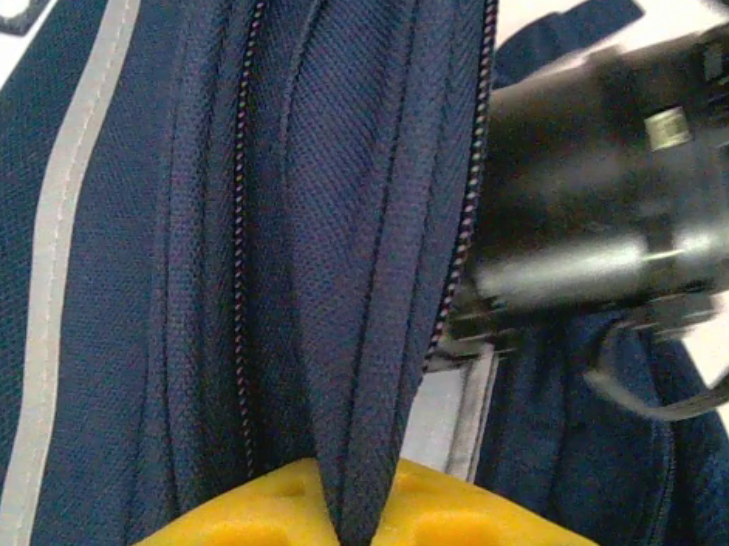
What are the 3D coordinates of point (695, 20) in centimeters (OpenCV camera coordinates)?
(16.9, -12.9, 31.0)

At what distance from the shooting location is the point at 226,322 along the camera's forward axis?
97 millimetres

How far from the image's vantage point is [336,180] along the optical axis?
81 millimetres

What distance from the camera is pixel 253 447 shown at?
0.326 feet

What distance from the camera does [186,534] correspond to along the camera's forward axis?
0.223ft

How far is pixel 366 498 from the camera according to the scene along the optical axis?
7.1 centimetres

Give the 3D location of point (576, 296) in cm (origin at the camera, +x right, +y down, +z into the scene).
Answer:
(4.3, 0.5, 12.5)

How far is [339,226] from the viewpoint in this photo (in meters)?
0.080

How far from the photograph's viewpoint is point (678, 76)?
11.8cm

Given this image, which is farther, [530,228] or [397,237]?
[530,228]

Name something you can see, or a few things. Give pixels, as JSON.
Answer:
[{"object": "bag", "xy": [364, 172]}]

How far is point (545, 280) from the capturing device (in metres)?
0.123

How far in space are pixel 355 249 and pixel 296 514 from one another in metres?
0.033

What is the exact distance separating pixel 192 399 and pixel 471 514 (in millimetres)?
46

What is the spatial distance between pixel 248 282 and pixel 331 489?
1.51 inches

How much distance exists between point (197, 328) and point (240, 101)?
0.121 feet

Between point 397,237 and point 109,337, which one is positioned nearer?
point 397,237
